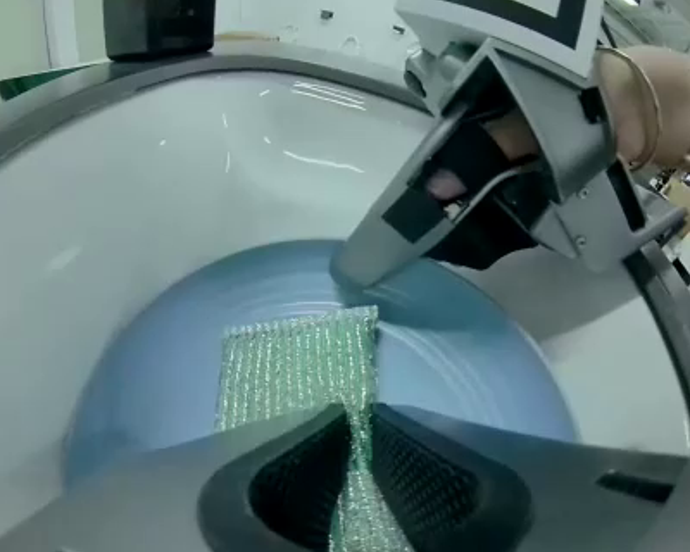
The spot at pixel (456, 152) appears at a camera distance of 9.7cm.
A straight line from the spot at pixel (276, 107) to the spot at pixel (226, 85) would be 4.2cm long.
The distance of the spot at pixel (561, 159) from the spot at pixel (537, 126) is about 1.5cm.
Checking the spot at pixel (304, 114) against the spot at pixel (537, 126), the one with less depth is the spot at pixel (537, 126).
